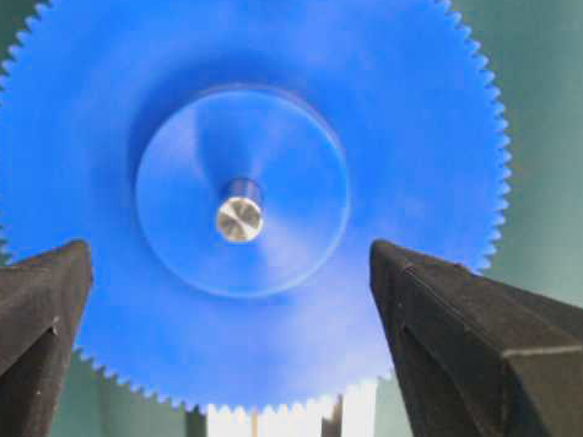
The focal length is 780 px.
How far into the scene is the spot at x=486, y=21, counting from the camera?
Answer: ~10.8 in.
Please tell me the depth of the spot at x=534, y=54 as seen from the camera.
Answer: ~11.0 in.
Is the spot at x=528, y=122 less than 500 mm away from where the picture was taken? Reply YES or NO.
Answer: YES.
